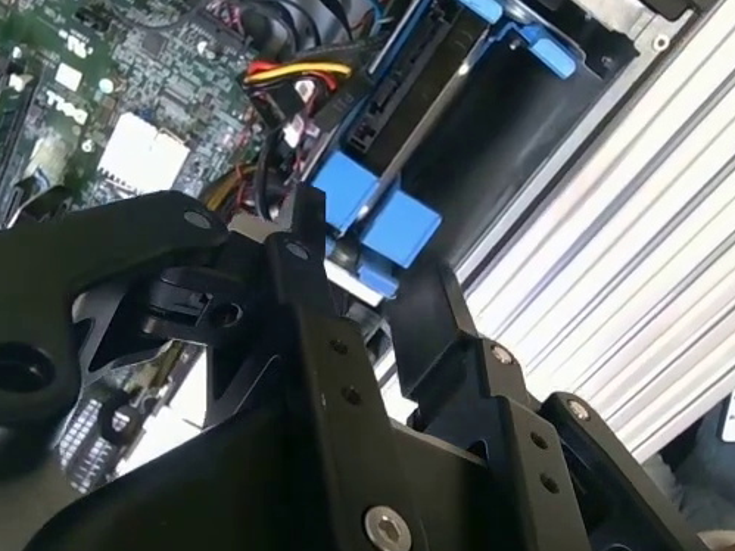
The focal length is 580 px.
the camera and the disk at (386, 226) less than 95 mm apart?
No

Which is the more faraway one, the spot at (118, 24) or the spot at (679, 451)?
spot at (679, 451)

Checking: how far is the spot at (262, 348) from my camera right now (mm)? Number only.
98

In this photo, does the spot at (245, 58) lie less than 700 mm from the point the shot was taken from?
Yes

